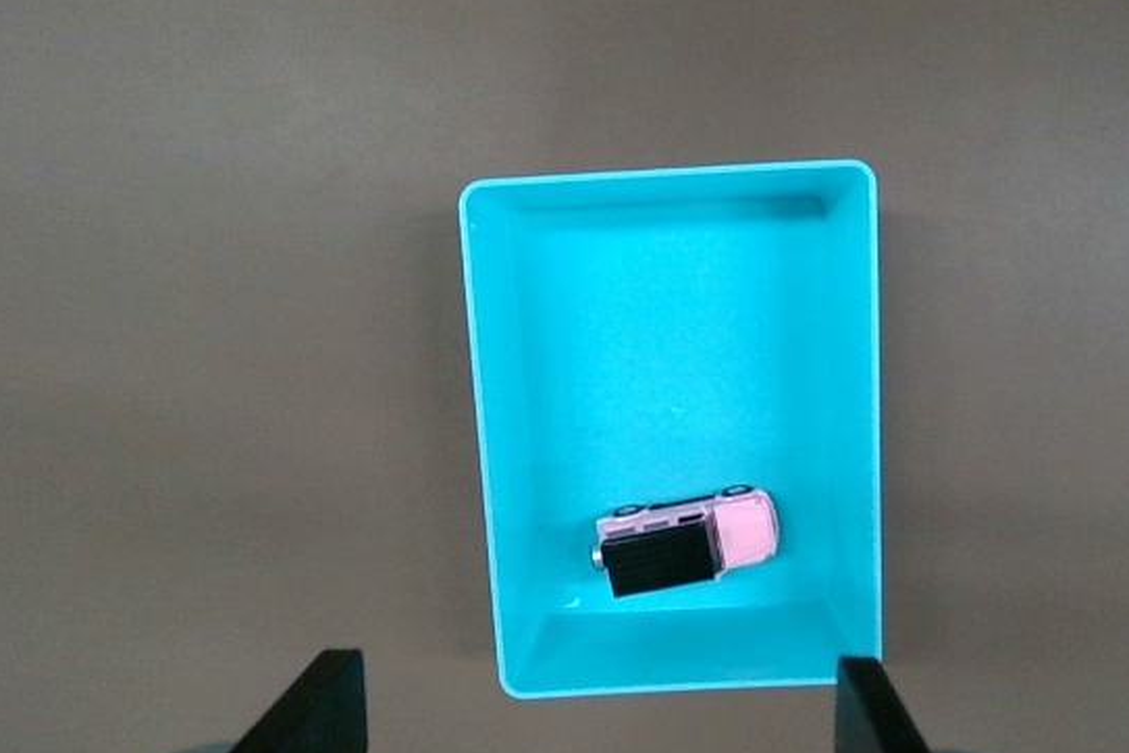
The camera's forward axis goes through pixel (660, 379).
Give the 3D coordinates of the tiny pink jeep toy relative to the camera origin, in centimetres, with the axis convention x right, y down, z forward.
(0.7, 11.0, 54.0)

